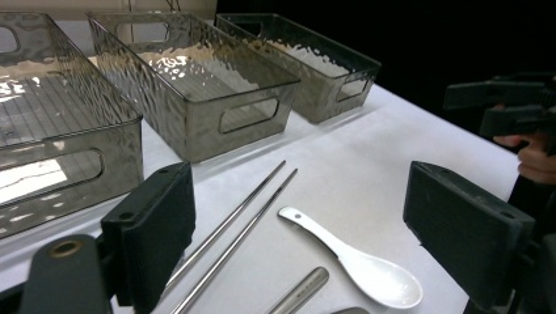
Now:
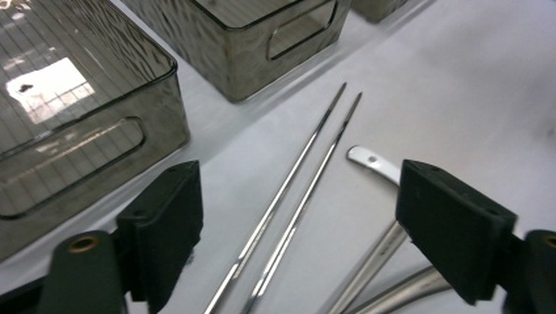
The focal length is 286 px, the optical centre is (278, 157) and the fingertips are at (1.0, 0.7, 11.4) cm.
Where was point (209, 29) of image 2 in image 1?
[175, 103]
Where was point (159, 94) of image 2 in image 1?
[123, 136]
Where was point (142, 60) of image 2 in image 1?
[117, 118]
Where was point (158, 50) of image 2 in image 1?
[130, 107]
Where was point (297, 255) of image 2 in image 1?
[218, 291]
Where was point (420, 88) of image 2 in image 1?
[346, 171]
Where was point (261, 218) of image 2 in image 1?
[190, 256]
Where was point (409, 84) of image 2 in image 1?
[338, 167]
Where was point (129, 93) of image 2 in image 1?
[98, 129]
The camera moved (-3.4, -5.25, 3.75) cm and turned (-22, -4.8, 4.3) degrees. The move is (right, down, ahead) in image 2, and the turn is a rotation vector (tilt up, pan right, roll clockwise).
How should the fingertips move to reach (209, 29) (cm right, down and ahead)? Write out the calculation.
Match in image 1: (175, 103)
Lens distortion: small
Corrected for the turn = (175, 103) rotated by (22, 4.8, -4.3) degrees = (179, -14)
Parallax in y = -14 − 29 = -43 px
Pixels from centre = -14 − 157 = -171 px
Depth = (focal length × move down − pixels from centre × move ahead) / parallax = (286 × (-5.25) − (-171) × 3.75) / (-43) = (-1501.5 − (-641.25)) / (-43) = -860.25 / (-43) = 20.0 cm
Right of the camera ≈ -4.9 cm
Down from the camera ≈ -9.1 cm
Offset = (right, down, depth) − fingertips = (-4.9, -9.1, 20.0) − (1.0, 0.7, 11.4) = (-5.9, -9.8, 8.6) cm
If I closed now, would that point be between the fingertips? no
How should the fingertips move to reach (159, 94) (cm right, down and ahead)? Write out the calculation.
Match in image 1: (123, 136)
Lens distortion: small
Corrected for the turn = (123, 136) rotated by (22, 4.8, -4.3) degrees = (134, 32)
Parallax in y = 32 − 94 = -62 px
Pixels from centre = 32 − 157 = -125 px
Depth = (focal length × move down − pixels from centre × move ahead) / parallax = (286 × (-5.25) − (-125) × 3.75) / (-62) = (-1501.5 − (-468.75)) / (-62) = -1032.75 / (-62) = 16.7 cm
Right of the camera = (x − centre x) × depth / focal length = (159 − 278) × 16.7 / 286 = -6.9 cm
Down from the camera = (y − centre y) × depth / focal length = (94 − 157) × 16.7 / 286 = -3.7 cm
Offset = (right, down, depth) − fingertips = (-6.9, -3.7, 16.7) − (1.0, 0.7, 11.4) = (-7.9, -4.4, 5.3) cm
If I closed now, would that point be between the fingertips? no
